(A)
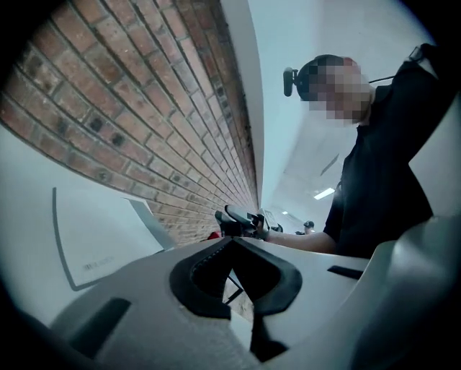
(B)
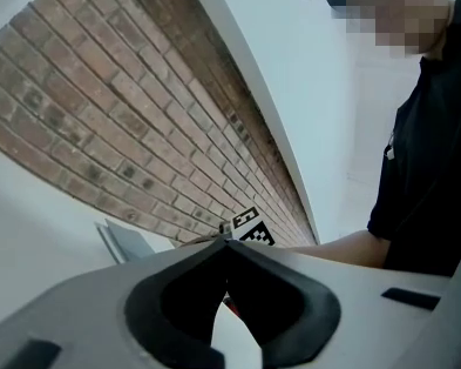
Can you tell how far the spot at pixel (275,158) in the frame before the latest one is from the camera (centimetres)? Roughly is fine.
132 centimeters

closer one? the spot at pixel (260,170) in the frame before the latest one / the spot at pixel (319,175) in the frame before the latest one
the spot at pixel (260,170) in the frame before the latest one

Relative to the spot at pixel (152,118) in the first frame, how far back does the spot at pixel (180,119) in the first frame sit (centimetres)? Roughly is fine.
8 centimeters

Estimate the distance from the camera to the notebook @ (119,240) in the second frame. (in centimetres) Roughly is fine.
42 centimeters

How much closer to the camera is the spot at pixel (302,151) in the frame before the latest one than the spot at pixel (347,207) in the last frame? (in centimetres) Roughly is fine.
163 centimeters

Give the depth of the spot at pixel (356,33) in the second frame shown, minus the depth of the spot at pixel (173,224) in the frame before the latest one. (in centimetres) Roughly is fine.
63 centimeters

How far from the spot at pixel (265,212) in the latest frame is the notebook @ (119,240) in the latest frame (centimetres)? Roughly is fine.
100 centimeters

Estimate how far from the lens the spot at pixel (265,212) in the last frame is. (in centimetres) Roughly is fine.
127 centimeters

